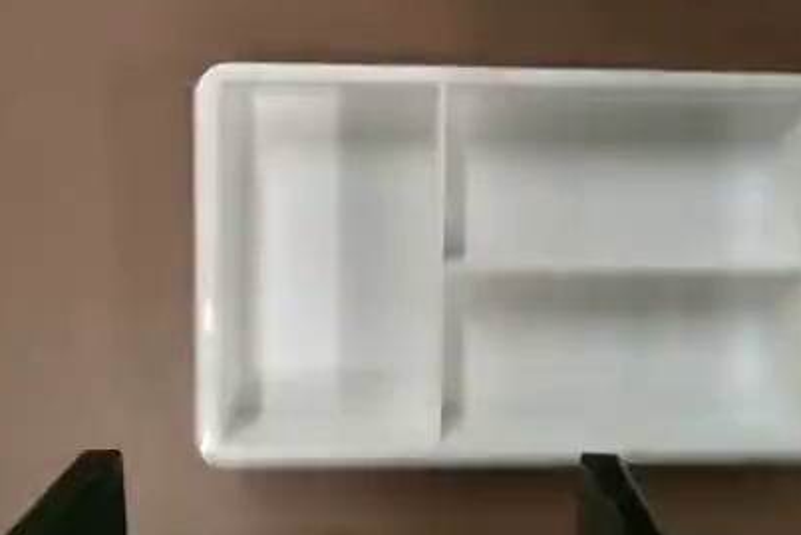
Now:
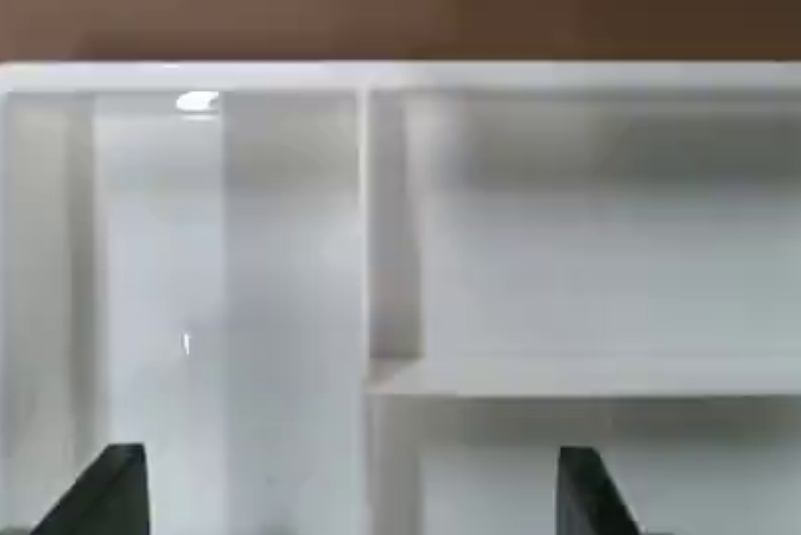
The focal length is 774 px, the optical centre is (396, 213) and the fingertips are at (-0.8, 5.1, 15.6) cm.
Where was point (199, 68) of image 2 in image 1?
[344, 68]
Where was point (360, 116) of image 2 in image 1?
[440, 100]
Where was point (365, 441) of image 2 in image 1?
[443, 304]
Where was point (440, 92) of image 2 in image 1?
[492, 87]
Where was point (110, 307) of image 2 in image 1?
[266, 221]
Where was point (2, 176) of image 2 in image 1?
[217, 134]
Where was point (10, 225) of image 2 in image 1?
[219, 166]
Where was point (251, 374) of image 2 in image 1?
[360, 264]
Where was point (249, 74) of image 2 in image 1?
[374, 72]
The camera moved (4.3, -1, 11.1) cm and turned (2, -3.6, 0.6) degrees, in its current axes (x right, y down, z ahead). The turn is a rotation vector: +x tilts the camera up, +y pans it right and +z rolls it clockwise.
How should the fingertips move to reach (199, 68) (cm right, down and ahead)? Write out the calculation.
In image 1: (344, 68)
Lens distortion: small
Corrected for the turn = (344, 68) rotated by (-2, 3.6, -0.6) degrees = (392, 96)
Shift in x = 392 − 199 = 193 px
Pixels from centre = 392 − 396 = -4 px
Depth = (focal length × move right − pixels from centre × move ahead) / shift = (774 × 4.3 − (-4) × 11.1) / 193 = (3328.2 − (-44.4)) / 193 = 3372.6 / 193 = 17.5 cm
Right of the camera = (x − centre x) × depth / focal length = (199 − 396) × 17.5 / 774 = -4.5 cm
Down from the camera = (y − centre y) × depth / focal length = (68 − 213) × 17.5 / 774 = -3.3 cm
Offset = (right, down, depth) − fingertips = (-4.5, -3.3, 17.5) − (-0.8, 5.1, 15.6) = (-3.7, -8.4, 1.9) cm
Would closing now pinch that exact spot? no
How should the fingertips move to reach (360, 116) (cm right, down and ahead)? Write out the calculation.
In image 1: (440, 100)
Lens distortion: small
Corrected for the turn = (440, 100) rotated by (-2, 3.6, -0.6) degrees = (488, 126)
Shift in x = 488 − 360 = 128 px
Pixels from centre = 488 − 396 = 92 px
Depth = (focal length × move right − pixels from centre × move ahead) / shift = (774 × 4.3 − 92 × 11.1) / 128 = (3328.2 − 1021.2) / 128 = 2307 / 128 = 18.0 cm
Right of the camera = (x − centre x) × depth / focal length = (360 − 396) × 18.0 / 774 = -0.8 cm
Down from the camera = (y − centre y) × depth / focal length = (116 − 213) × 18.0 / 774 = -2.3 cm
Offset = (right, down, depth) − fingertips = (-0.8, -2.3, 18.0) − (-0.8, 5.1, 15.6) = (0.0, -7.4, 2.4) cm
Would closing now pinch that exact spot? no
